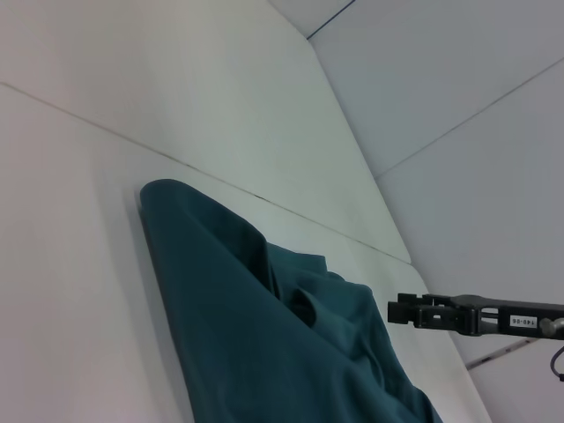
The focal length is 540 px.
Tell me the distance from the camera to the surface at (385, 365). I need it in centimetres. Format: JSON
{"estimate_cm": 57.3}
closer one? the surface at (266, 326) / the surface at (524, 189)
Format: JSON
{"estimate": "surface at (266, 326)"}
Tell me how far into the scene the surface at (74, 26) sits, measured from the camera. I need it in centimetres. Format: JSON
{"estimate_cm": 46.6}
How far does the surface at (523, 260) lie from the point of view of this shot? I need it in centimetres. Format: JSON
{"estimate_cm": 85.7}
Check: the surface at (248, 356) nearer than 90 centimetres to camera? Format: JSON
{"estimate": true}
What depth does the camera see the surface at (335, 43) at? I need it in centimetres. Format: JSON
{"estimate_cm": 114.9}
